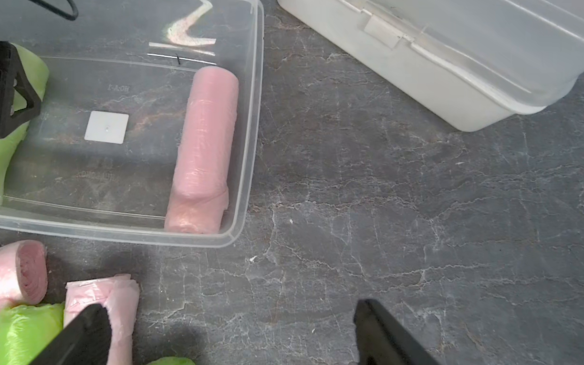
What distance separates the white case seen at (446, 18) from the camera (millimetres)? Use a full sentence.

The z-distance from the camera to the white case seen at (446, 18) is 271 millimetres.

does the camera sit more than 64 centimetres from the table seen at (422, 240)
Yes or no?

No.

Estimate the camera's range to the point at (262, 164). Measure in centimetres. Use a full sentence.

Seen from the camera, the point at (262, 164) lies at a depth of 32.0 centimetres.

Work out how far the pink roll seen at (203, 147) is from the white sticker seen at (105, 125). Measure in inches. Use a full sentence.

The vector from the pink roll seen at (203, 147) to the white sticker seen at (105, 125) has a length of 4.7 inches.

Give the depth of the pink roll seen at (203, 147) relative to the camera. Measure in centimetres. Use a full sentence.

The z-distance from the camera to the pink roll seen at (203, 147) is 26.8 centimetres.

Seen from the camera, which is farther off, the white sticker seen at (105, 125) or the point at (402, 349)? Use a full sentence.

When the white sticker seen at (105, 125) and the point at (402, 349) are compared by camera distance, the farther is the white sticker seen at (105, 125).

